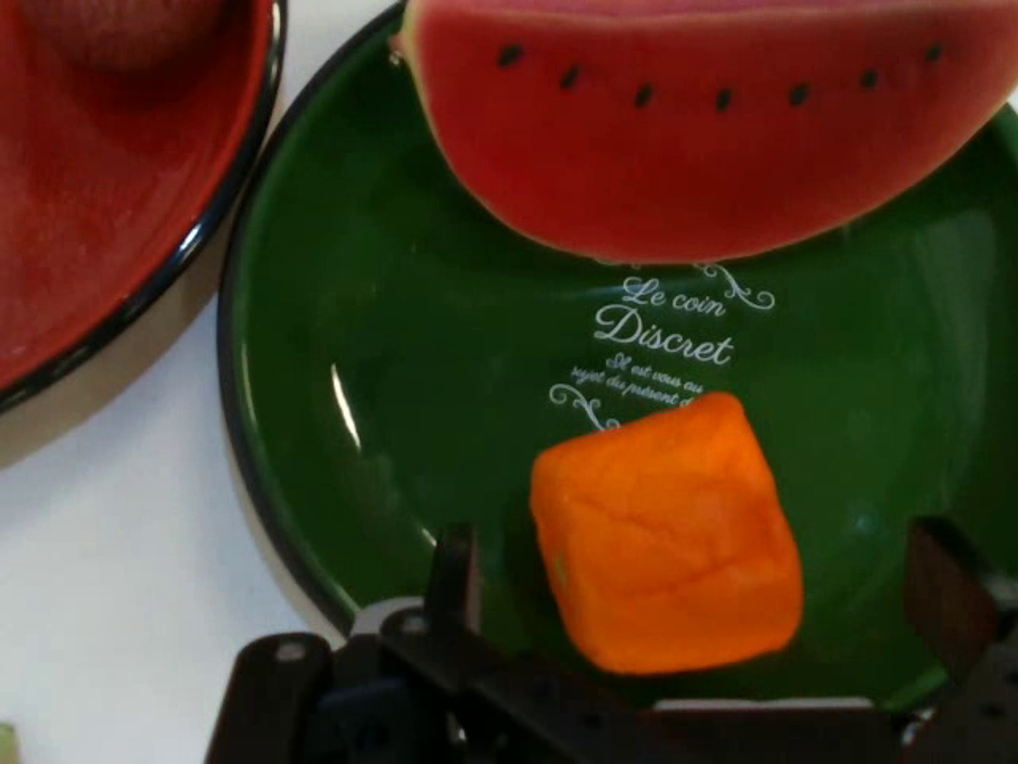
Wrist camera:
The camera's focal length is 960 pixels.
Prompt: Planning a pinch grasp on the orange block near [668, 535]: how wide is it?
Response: About 6 centimetres across.

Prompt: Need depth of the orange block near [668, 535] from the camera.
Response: Its depth is about 21 centimetres.

